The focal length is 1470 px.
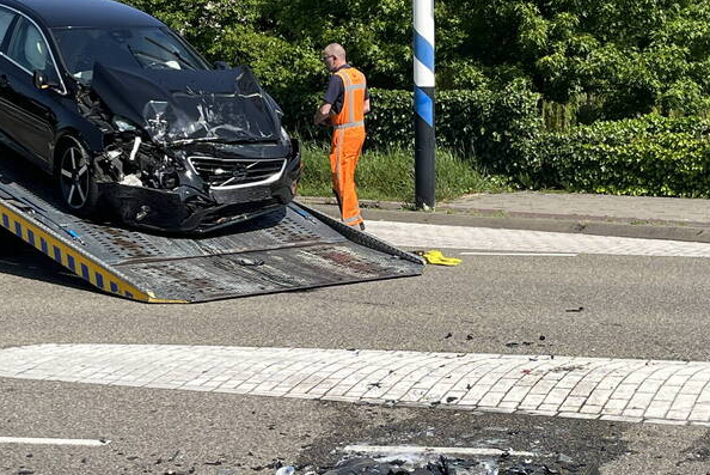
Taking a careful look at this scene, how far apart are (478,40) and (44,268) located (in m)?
10.1

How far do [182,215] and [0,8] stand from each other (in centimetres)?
299

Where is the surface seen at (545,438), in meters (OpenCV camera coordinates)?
(0.92, 0.97, 7.05)

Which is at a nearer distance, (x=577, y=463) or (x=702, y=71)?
(x=577, y=463)

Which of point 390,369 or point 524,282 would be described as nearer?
point 390,369

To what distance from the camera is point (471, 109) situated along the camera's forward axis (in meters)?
19.9

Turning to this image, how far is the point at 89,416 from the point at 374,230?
899 centimetres

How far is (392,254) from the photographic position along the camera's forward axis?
12965 mm

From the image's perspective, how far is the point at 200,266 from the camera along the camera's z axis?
12.0 metres

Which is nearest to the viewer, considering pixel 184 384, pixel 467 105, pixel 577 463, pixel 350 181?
pixel 577 463

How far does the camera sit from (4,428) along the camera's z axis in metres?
7.47

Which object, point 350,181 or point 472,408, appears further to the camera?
point 350,181

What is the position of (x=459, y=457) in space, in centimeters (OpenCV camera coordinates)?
(48, 101, 673)

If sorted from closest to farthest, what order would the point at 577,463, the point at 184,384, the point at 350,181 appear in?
the point at 577,463 → the point at 184,384 → the point at 350,181

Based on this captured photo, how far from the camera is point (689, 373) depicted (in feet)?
27.6

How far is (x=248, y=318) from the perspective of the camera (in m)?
10.6

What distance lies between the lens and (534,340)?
9668 millimetres

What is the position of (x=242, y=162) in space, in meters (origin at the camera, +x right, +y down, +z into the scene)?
(-0.96, -0.64, 12.51)

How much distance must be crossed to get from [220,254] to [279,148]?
117 centimetres

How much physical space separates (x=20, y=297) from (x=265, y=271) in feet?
6.46

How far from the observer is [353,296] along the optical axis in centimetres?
1164

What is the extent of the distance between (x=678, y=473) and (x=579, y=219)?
33.0 ft

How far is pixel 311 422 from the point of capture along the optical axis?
747 centimetres
